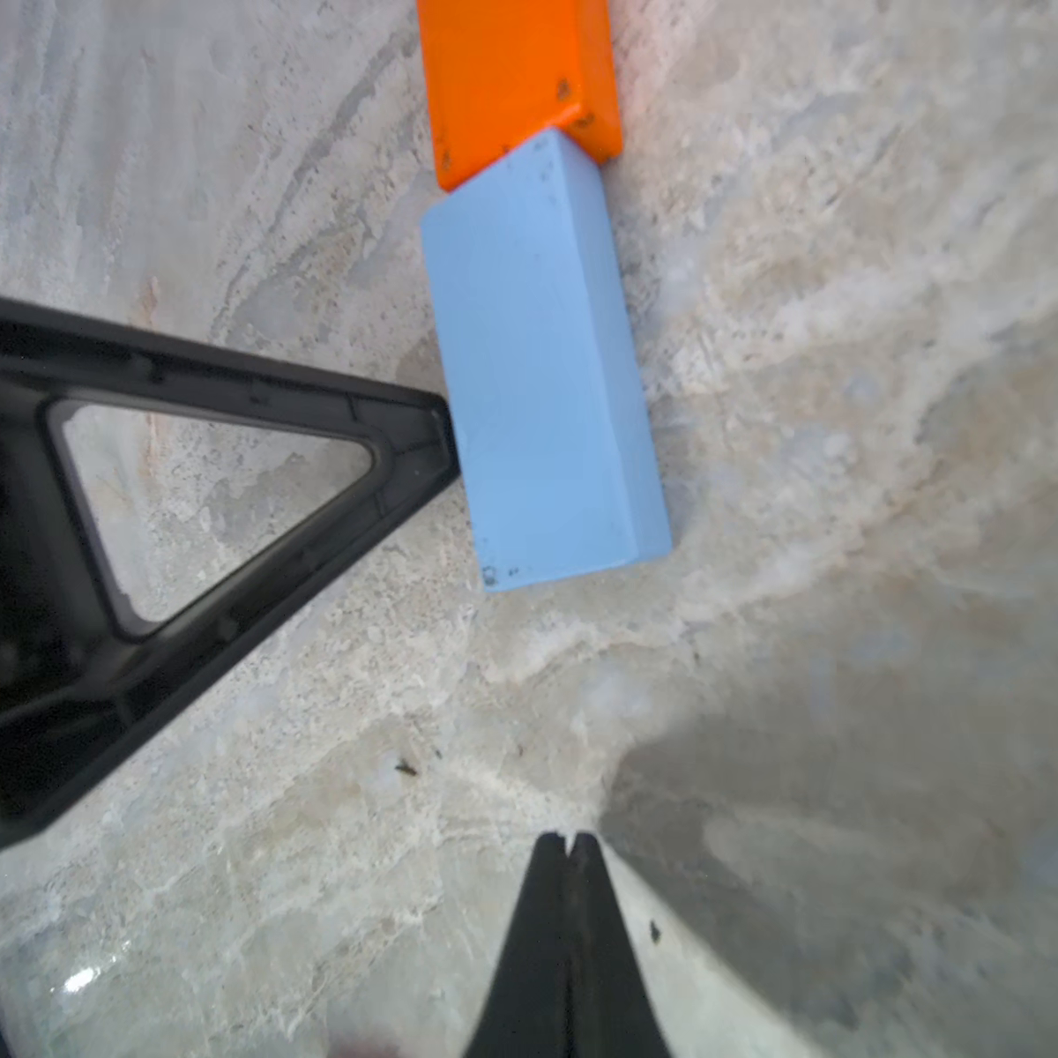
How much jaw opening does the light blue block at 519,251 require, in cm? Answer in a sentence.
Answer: The breadth of the light blue block at 519,251 is about 3.1 centimeters.
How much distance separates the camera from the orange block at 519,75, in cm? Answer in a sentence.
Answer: Looking through the camera, the orange block at 519,75 is about 8.8 centimeters away.
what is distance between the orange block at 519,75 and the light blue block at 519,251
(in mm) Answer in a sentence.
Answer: distance from the orange block at 519,75 to the light blue block at 519,251 is roughly 24 millimeters
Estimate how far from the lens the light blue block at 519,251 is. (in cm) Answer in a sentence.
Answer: Relative to the camera, the light blue block at 519,251 sits at a depth of 8.9 centimeters.
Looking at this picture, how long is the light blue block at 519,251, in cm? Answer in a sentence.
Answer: Based on the photo, the length of the light blue block at 519,251 is estimated at 6.0 centimeters.
